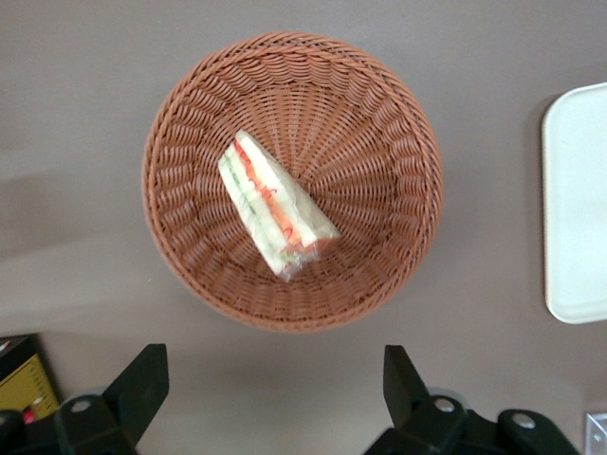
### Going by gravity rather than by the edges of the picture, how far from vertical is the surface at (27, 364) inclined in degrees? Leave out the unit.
1

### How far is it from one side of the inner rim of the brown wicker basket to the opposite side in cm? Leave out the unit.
27.2

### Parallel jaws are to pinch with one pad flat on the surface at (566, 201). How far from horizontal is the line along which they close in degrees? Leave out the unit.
89

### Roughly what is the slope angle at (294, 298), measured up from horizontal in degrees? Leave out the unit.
56

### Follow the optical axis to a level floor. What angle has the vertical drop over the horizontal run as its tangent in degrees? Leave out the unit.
74

